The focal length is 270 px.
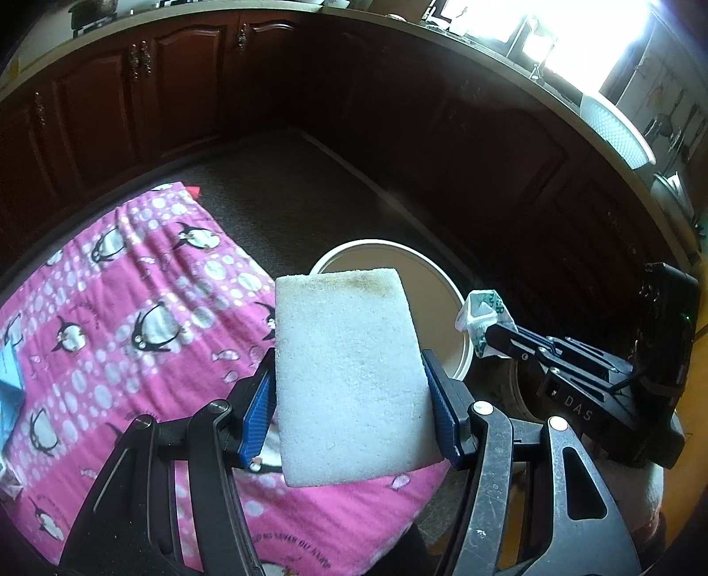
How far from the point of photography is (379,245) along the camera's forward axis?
1.450 ft

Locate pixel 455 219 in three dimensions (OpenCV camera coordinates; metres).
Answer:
(0.417, -0.279, 1.003)

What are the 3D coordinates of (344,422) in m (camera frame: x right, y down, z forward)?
(-0.002, 0.046, 0.087)

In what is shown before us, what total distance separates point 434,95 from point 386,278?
0.97 meters

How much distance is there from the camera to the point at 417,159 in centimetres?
97.0

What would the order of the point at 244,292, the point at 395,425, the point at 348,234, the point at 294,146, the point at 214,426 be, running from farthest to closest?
the point at 294,146 → the point at 348,234 → the point at 244,292 → the point at 395,425 → the point at 214,426

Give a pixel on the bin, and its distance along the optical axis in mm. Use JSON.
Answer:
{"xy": [443, 284], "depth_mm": 461}

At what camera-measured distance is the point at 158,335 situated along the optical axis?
19.9cm

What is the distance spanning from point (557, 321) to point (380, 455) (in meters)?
1.13

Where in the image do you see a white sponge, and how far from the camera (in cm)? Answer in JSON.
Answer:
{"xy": [350, 377], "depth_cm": 9.6}

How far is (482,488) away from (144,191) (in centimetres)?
139.5

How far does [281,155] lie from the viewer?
1.25 meters

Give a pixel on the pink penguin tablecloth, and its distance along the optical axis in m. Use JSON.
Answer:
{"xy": [133, 310], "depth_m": 0.202}

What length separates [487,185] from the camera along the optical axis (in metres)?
0.82

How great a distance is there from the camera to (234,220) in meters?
0.99

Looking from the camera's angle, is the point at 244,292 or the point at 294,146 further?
the point at 294,146

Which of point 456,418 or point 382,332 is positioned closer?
point 456,418

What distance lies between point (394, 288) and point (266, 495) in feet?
0.55

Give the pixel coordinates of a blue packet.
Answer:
(9, 368)

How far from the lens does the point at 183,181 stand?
101.4 centimetres

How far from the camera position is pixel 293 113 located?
4.106 ft
